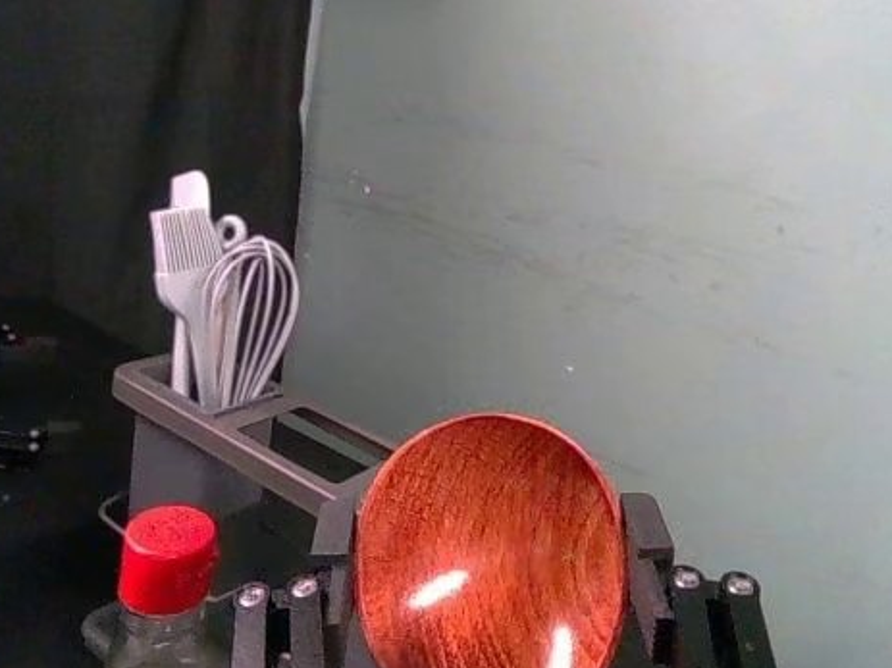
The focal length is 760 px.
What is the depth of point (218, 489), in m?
0.367
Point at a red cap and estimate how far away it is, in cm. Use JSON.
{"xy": [170, 553], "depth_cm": 23.5}
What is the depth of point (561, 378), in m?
0.874
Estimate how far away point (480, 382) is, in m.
0.931
